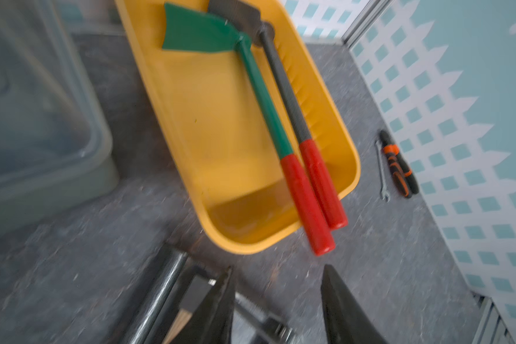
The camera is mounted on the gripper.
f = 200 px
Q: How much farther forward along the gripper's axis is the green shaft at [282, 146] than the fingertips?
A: 17.3 centimeters
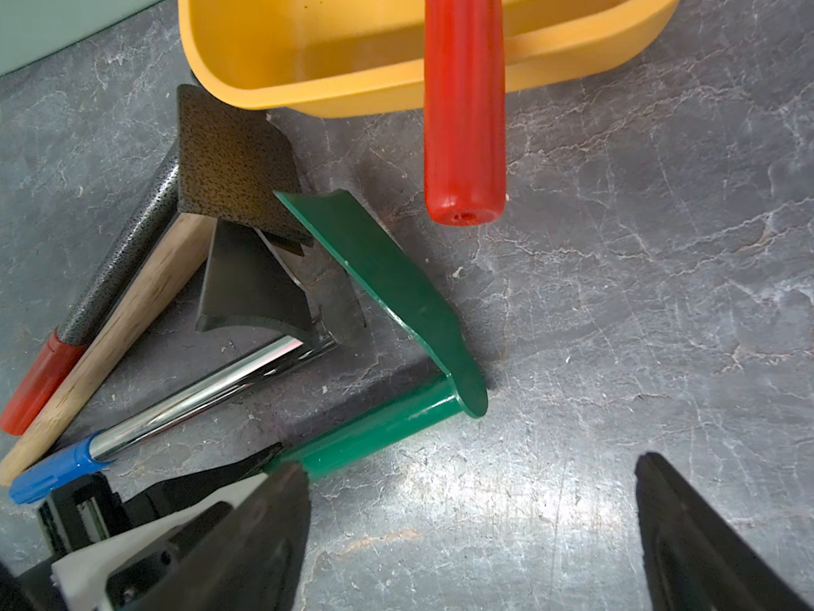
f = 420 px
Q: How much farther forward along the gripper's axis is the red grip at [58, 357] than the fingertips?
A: 19.0 centimeters
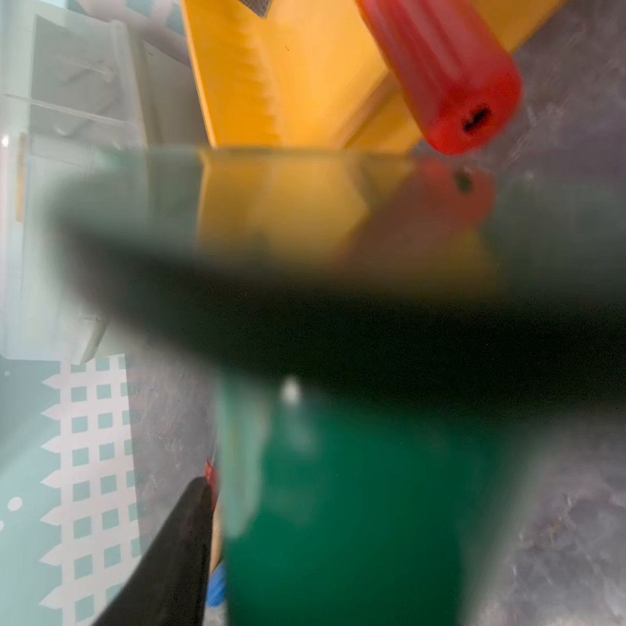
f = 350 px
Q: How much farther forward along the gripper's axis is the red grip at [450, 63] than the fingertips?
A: 5.3 centimeters
